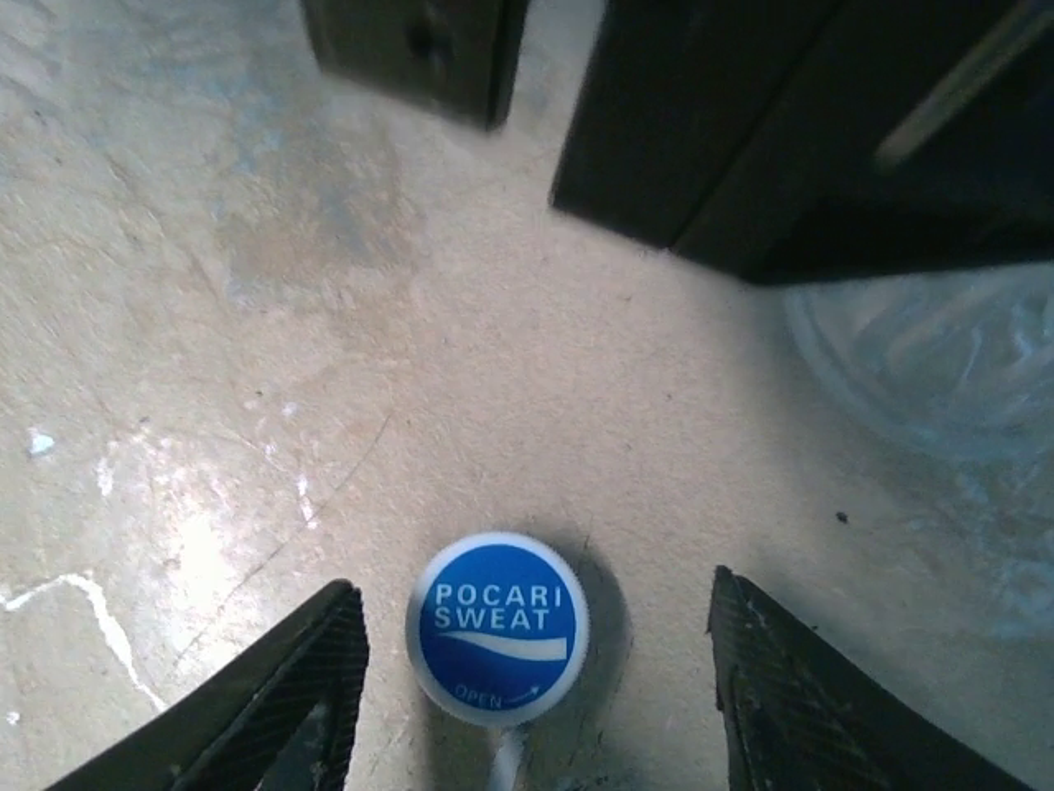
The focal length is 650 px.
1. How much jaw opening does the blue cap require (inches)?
1.1
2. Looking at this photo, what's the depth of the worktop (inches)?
5.2
